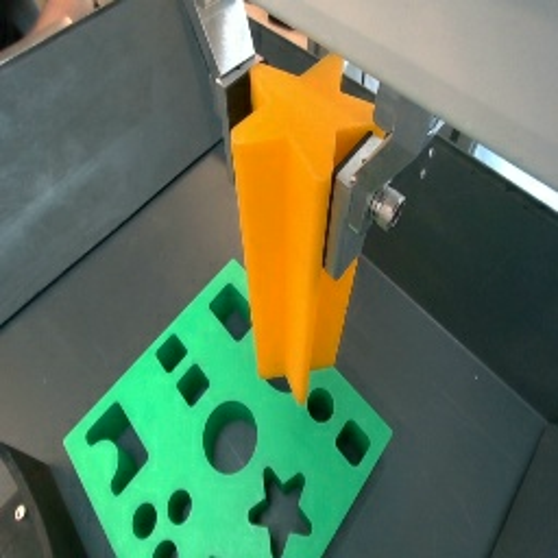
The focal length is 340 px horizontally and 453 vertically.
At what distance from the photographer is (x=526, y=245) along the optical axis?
0.31 meters

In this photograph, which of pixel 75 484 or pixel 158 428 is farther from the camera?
pixel 75 484

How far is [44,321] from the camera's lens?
451 millimetres

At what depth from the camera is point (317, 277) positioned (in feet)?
0.49

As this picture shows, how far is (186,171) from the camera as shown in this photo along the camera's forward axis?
0.56m

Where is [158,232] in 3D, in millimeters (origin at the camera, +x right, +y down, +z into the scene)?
(-172, -53, 509)

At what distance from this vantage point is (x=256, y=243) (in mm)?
152

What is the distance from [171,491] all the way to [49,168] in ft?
1.21

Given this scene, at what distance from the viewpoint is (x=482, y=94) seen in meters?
0.06

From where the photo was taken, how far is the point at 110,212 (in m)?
0.51

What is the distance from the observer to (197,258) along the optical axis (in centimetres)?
48.5

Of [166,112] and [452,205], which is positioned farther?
[166,112]

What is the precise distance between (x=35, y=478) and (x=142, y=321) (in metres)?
0.17

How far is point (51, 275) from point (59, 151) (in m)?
0.13

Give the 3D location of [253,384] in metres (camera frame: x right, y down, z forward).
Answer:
(-0.019, 0.082, 0.351)

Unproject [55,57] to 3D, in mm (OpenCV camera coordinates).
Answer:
(-282, -215, 437)

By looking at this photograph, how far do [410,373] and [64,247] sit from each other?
1.575ft

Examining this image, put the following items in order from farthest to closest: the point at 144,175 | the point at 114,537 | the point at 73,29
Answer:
the point at 144,175 → the point at 73,29 → the point at 114,537

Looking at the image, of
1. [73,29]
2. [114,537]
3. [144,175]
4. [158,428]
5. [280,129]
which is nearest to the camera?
[280,129]

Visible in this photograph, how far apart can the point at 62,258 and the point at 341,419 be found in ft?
1.35

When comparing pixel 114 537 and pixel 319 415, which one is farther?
pixel 319 415

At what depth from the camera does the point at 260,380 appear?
353mm

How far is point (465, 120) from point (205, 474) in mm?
312
